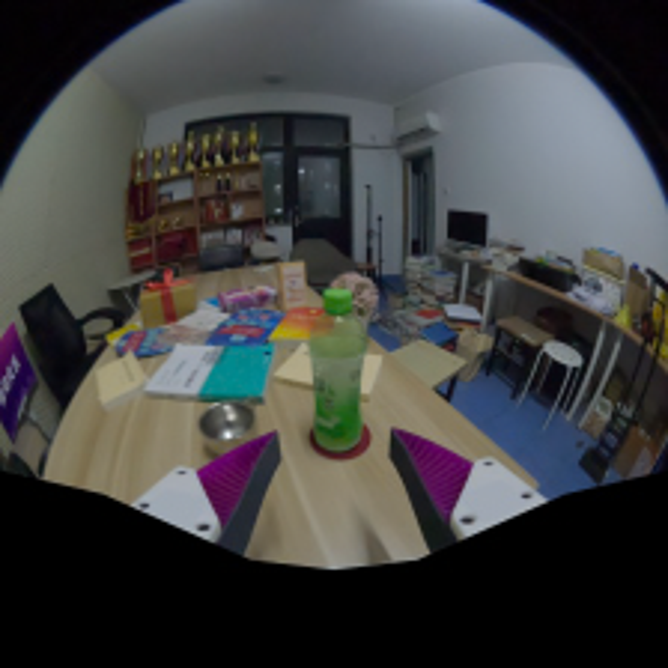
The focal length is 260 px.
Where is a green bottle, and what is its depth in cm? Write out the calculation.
Pixel: (338, 338)
Edge pixels: (314, 371), (359, 371)
Size in the image = 359 - 314 = 45 px
Actual size ≈ 4.5 cm
Distance from the camera = focal length · actual size / size in the image = 260 · 4.5 / 45 = 26.0 cm
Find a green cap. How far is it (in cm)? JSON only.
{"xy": [338, 302], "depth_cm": 23.9}
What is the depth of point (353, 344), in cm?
24.4
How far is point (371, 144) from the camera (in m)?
2.940
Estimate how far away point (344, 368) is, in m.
0.253
